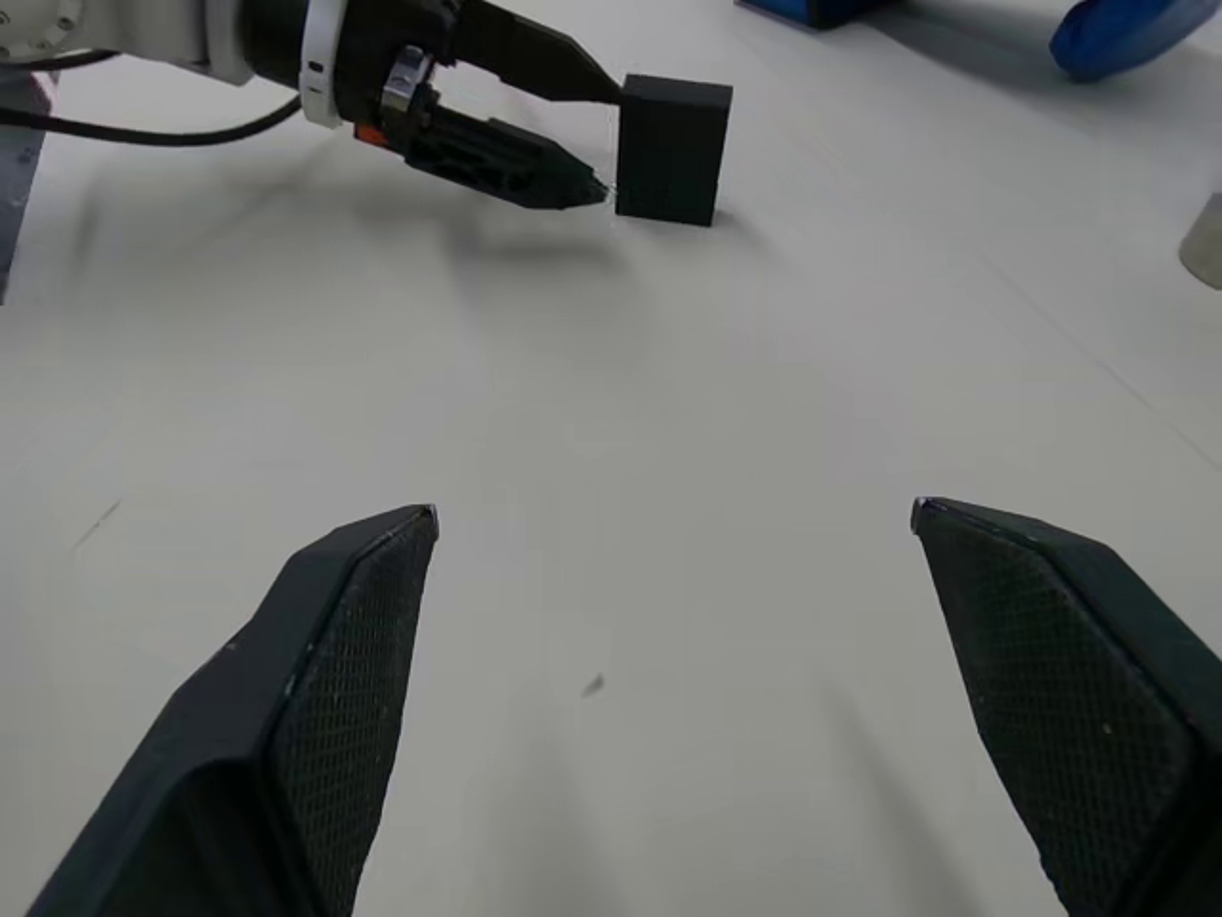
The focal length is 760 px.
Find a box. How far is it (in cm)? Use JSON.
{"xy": [673, 149], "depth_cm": 31.2}
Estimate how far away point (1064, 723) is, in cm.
7.1
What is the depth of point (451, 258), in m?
0.311
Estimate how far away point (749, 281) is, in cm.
31.7
